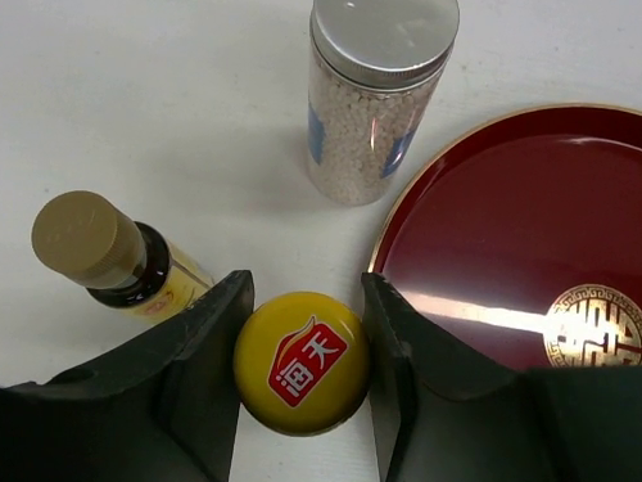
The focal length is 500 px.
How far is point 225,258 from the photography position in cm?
31.4

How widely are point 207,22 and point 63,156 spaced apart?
0.138 metres

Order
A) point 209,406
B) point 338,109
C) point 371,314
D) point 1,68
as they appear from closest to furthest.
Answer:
point 209,406
point 371,314
point 338,109
point 1,68

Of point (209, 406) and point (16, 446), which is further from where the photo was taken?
point (209, 406)

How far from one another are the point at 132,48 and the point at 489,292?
29.5 cm

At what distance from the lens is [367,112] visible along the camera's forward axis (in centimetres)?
21.2

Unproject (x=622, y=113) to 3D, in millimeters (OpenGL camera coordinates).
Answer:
(198, 84, -324)

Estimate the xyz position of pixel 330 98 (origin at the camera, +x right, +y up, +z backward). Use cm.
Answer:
(0.4, 6.2, -21.5)

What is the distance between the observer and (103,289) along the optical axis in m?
0.188

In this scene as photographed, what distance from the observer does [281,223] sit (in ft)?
1.055

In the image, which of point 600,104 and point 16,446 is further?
point 600,104

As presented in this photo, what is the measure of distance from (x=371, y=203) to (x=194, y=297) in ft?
0.434

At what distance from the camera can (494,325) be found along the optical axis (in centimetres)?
30.8

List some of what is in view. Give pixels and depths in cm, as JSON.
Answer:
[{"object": "round red tray", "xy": [588, 208], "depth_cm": 33.1}, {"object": "yellow-capped bottle", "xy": [302, 363], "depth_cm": 11.5}, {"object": "tan-capped bottle", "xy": [100, 247], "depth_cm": 16.0}]

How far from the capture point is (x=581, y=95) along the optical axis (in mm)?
356

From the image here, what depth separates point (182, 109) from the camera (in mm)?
339

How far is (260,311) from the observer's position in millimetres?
123

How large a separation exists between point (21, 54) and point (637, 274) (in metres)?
0.443
